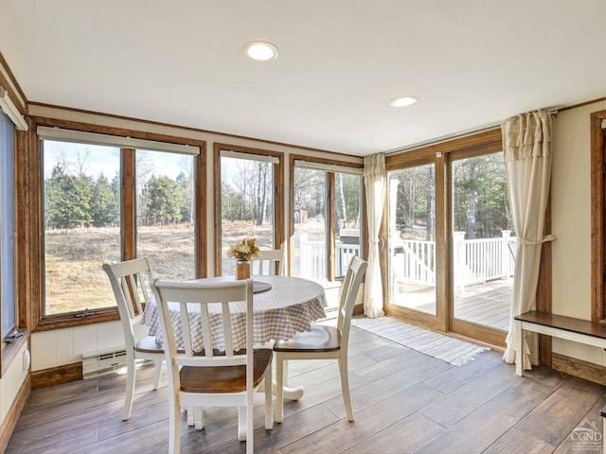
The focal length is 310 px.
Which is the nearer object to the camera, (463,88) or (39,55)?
(39,55)

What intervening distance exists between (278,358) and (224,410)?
606 mm

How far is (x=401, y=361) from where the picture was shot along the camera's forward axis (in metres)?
2.94

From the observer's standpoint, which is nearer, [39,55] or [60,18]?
[60,18]

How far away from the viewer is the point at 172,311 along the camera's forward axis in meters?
1.71

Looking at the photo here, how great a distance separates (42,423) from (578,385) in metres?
3.95

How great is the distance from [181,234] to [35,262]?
1.18m

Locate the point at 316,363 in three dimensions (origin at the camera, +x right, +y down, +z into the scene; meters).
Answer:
(0.13, 1.29, 2.92)

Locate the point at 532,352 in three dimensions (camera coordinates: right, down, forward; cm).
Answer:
(208, 114, 281)

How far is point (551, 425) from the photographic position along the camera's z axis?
1.99 meters

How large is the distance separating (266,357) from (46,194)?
2354 mm

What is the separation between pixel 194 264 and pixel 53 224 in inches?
49.5

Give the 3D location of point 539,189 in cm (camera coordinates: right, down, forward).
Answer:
(210, -33, 276)

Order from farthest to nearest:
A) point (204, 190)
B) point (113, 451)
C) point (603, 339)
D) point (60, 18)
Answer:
point (204, 190) > point (603, 339) > point (113, 451) > point (60, 18)

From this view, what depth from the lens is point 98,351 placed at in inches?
108

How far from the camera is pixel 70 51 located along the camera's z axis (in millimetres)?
1785

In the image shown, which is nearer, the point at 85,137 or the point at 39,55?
the point at 39,55

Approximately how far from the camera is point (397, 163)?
14.0ft

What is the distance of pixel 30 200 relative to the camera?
98.1 inches

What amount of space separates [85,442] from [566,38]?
358 centimetres

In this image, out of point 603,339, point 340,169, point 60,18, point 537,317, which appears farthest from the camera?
point 340,169

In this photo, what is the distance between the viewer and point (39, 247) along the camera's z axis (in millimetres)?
2570

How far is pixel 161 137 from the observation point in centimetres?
311
